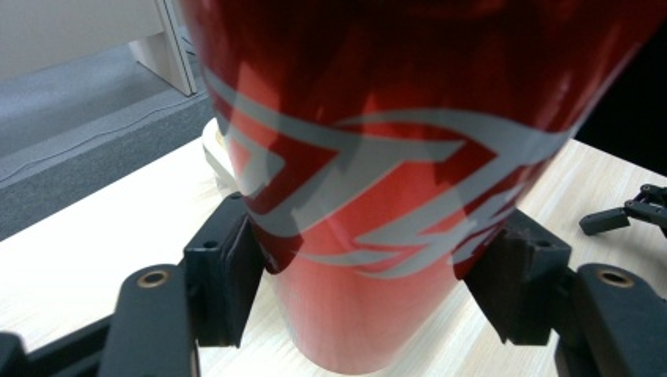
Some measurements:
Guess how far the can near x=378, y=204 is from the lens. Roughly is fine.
About 0.05 meters.

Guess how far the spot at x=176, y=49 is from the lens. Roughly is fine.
About 1.54 meters.

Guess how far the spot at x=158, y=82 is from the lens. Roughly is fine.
About 1.78 meters.

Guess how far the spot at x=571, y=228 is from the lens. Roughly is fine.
About 0.38 meters.

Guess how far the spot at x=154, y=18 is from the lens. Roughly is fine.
About 1.43 meters.

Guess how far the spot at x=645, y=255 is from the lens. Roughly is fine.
About 0.36 meters.

